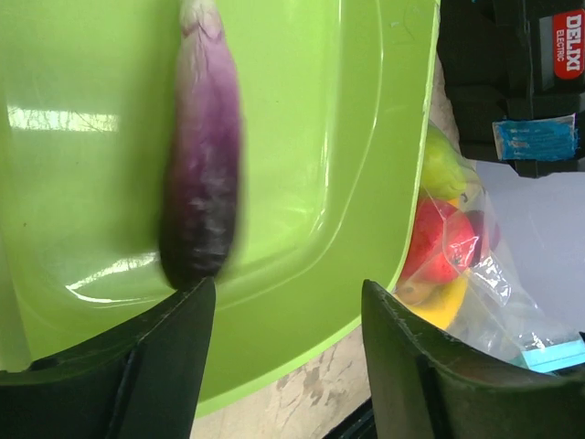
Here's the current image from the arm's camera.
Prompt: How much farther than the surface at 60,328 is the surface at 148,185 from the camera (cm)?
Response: 3.5 cm

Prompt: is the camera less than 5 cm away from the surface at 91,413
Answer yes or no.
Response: no

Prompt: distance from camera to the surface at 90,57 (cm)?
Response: 19.7 cm

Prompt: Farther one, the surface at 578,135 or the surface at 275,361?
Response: the surface at 578,135

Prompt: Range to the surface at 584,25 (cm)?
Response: 34.6 cm

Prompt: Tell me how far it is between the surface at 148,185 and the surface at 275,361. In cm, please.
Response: 12.5 cm

